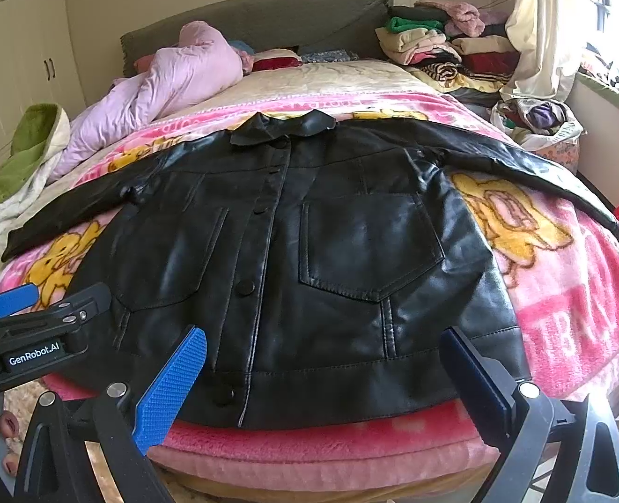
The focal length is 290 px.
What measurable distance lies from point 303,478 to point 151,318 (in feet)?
0.613

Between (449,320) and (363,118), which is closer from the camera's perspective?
(449,320)

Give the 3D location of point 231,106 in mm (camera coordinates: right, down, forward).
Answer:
(-252, -457, 804)

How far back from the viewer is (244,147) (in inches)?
18.96

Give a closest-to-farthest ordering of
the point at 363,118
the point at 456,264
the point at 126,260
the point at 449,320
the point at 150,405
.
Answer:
the point at 150,405 → the point at 449,320 → the point at 456,264 → the point at 126,260 → the point at 363,118

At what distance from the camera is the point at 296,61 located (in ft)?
4.975

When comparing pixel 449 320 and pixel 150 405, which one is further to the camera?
pixel 449 320

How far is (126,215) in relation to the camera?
35.5 cm

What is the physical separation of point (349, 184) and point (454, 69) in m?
1.509

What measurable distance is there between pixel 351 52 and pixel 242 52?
31.67 inches

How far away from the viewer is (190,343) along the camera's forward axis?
103 millimetres

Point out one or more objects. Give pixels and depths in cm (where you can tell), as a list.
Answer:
- black leather jacket [306,251]: 26.9 cm
- curtain [545,21]

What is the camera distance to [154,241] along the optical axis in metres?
0.299

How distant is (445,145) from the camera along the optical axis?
1.215 ft

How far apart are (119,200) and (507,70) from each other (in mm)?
2013

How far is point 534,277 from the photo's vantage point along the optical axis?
0.217 metres

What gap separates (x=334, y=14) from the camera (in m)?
1.514

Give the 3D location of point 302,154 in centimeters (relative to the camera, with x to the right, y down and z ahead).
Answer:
(-1.3, -15.5, 44.6)
